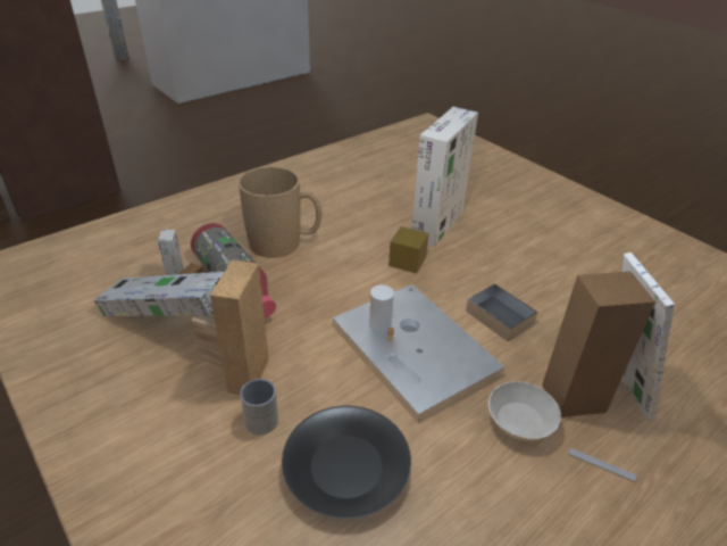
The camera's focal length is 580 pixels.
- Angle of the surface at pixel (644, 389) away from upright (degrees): 14 deg
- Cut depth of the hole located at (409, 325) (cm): 1.4 cm
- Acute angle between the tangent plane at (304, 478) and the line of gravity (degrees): 61 deg
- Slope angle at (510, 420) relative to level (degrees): 0 deg
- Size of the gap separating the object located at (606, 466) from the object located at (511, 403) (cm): 2.9 cm
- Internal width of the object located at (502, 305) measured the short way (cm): 5.7 cm
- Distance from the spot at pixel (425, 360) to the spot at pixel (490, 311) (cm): 16.2 cm
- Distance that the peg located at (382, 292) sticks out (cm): 6.2 cm
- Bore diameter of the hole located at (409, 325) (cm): 2.8 cm
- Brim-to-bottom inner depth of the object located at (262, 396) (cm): 5.0 cm
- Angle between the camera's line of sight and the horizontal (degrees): 38 deg
